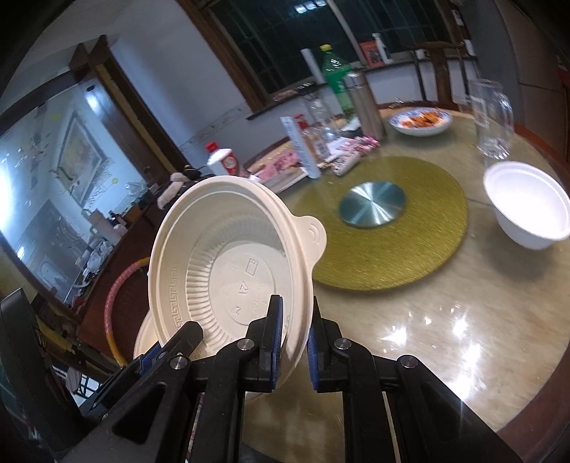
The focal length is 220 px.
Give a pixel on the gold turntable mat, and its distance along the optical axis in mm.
(392,242), 287 millimeters
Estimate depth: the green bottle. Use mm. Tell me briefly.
Maybe 568 millimeters.
